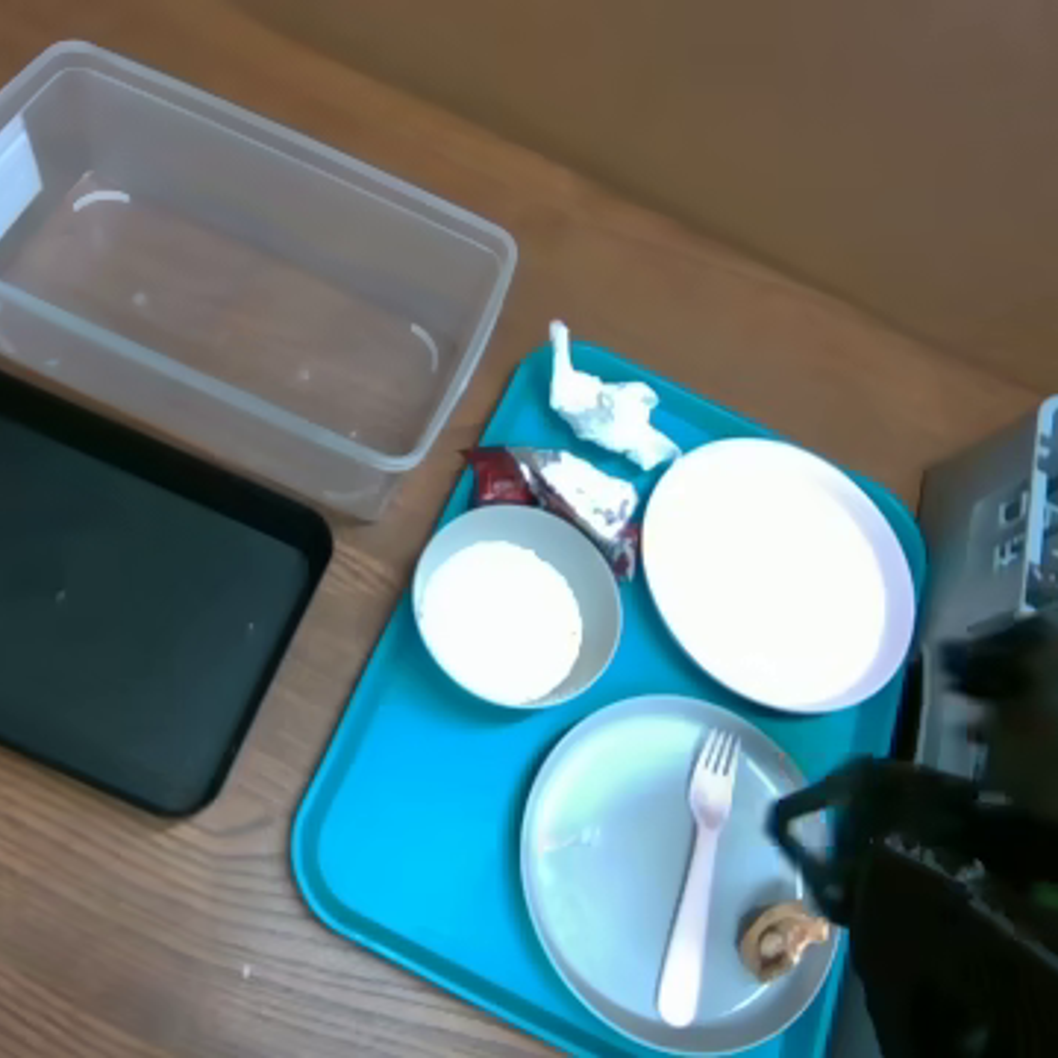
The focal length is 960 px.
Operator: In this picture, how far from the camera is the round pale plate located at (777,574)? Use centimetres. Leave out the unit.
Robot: 62.0
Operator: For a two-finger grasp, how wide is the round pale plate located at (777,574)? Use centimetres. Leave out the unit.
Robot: 18.5
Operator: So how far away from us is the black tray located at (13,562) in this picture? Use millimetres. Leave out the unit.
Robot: 539
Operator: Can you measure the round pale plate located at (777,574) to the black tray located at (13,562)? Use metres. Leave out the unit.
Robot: 0.471
